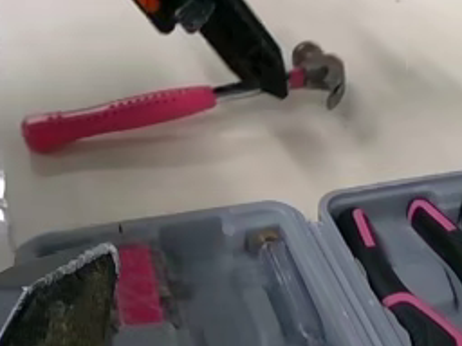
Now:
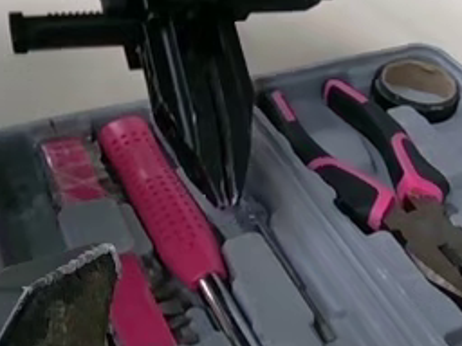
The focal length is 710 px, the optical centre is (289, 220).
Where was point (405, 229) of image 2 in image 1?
out of view
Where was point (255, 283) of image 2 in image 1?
out of view
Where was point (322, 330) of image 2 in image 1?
out of view
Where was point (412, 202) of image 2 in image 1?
out of view
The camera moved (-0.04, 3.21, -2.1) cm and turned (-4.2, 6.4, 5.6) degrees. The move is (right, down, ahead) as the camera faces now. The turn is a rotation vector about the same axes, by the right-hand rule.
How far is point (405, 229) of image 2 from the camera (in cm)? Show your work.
In image 1: out of view, so can't triangulate
Depth by eye ≈ 27.1 cm
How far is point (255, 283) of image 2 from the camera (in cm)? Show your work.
In image 1: out of view, so can't triangulate
Depth by eye ≈ 24.6 cm
